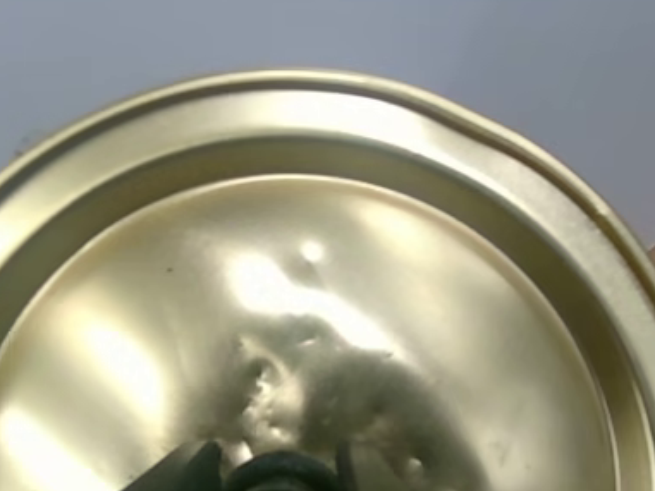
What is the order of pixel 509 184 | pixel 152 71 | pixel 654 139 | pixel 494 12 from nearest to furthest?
pixel 509 184
pixel 152 71
pixel 494 12
pixel 654 139

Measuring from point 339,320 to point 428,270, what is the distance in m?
0.022

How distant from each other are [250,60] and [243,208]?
0.214 meters

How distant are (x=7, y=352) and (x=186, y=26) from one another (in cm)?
21.3

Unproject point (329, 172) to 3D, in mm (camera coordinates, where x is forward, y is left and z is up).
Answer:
(146, 0, 15)

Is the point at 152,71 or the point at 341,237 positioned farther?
the point at 152,71

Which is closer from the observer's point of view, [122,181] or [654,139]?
[122,181]

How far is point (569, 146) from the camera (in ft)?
1.631

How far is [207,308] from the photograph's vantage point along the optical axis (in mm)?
144

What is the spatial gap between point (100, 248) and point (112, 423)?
0.038m

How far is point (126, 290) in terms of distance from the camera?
0.477 feet

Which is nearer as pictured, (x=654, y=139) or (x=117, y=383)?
(x=117, y=383)

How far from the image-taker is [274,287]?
0.145m

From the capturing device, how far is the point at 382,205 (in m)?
0.146

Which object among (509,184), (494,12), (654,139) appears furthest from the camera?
(654,139)

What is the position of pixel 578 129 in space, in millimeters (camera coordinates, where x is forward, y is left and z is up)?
(493, -185, 85)

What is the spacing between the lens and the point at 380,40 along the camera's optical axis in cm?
37.4

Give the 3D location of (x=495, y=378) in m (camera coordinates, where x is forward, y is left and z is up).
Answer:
(0.142, -0.036, -0.029)

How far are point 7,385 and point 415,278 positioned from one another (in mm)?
91

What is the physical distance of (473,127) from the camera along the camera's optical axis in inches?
5.40

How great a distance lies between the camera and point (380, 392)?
14.2 centimetres

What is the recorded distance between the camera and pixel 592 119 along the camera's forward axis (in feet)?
1.626

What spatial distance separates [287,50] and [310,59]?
0.014 meters
